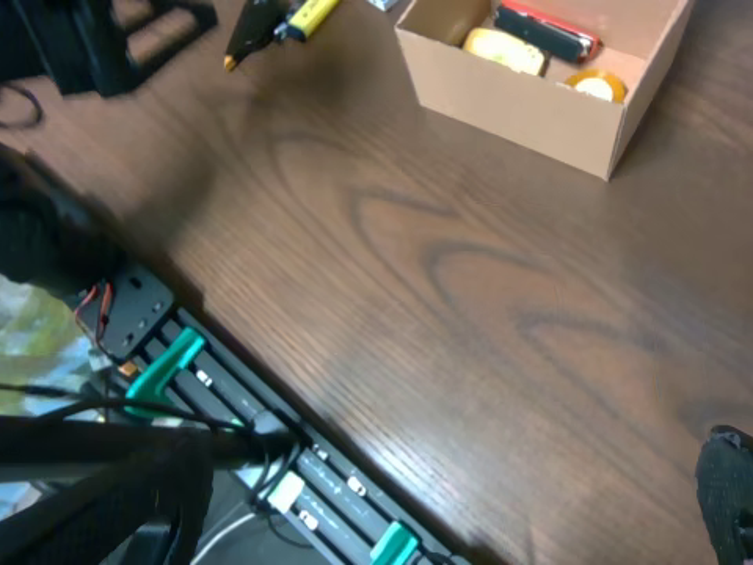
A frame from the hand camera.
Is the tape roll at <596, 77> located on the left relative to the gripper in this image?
No

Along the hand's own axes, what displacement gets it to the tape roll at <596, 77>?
12.7cm right, 4.8cm up and 40.3cm forward

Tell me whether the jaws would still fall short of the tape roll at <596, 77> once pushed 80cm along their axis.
No

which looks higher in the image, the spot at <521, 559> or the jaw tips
The jaw tips

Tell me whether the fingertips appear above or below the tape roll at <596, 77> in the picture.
Below

